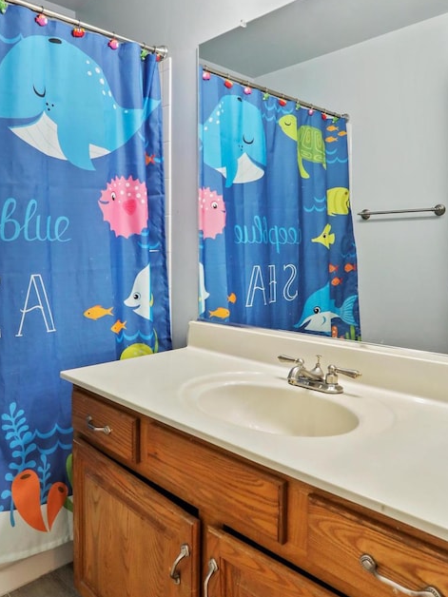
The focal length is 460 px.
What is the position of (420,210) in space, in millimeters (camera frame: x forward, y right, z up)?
(1164, 493, 224)

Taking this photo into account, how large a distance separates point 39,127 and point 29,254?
43cm

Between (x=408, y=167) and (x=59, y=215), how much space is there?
1.10 metres

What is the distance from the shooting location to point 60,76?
1.48 metres

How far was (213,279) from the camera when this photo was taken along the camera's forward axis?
5.63ft

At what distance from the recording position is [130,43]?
164 cm

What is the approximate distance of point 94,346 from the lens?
1.66 meters

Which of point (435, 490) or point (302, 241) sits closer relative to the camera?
point (435, 490)

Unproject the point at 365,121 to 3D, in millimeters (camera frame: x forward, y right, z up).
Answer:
(1247, 390, 492)

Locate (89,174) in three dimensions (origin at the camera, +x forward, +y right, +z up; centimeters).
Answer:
(159, -49, 45)

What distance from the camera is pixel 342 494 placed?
771 mm

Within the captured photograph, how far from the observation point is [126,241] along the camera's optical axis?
1.70 meters

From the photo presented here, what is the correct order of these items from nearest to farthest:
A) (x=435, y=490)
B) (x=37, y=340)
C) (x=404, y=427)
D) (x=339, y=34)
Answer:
(x=435, y=490) < (x=404, y=427) < (x=339, y=34) < (x=37, y=340)

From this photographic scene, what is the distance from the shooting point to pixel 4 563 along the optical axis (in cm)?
154

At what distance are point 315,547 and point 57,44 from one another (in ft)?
5.29

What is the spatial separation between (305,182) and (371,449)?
0.86 meters

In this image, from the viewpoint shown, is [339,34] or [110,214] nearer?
[339,34]

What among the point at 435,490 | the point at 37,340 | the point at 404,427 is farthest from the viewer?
the point at 37,340

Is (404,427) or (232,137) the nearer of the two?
(404,427)

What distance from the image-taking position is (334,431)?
115cm

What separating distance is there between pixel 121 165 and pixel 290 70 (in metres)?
0.69

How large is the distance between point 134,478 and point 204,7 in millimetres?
1587

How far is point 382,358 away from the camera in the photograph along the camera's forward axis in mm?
1243
